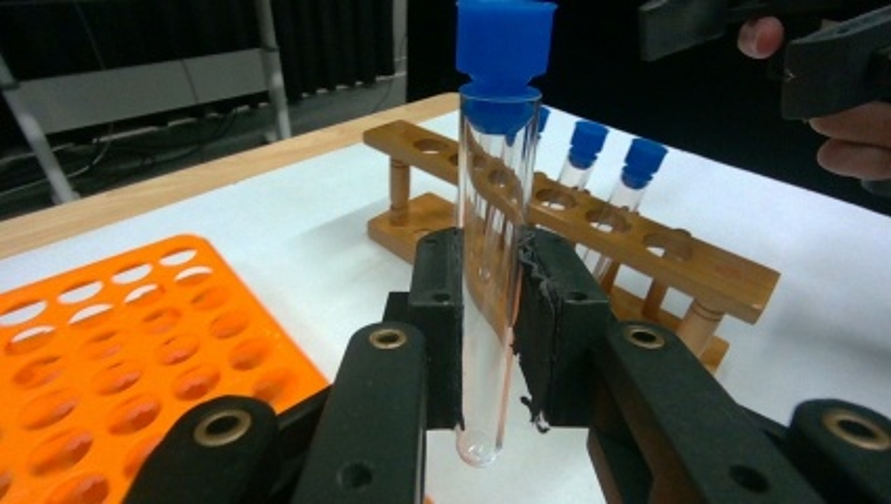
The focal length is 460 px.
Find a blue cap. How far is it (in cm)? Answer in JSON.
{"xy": [644, 156], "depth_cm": 20.3}
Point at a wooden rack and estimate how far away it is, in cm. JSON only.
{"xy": [728, 284], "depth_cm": 19.1}
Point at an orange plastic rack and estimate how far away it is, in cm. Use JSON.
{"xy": [139, 334], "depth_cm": 20.0}
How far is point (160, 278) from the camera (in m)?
0.23
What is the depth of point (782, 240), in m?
0.38
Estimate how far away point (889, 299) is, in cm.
32.5
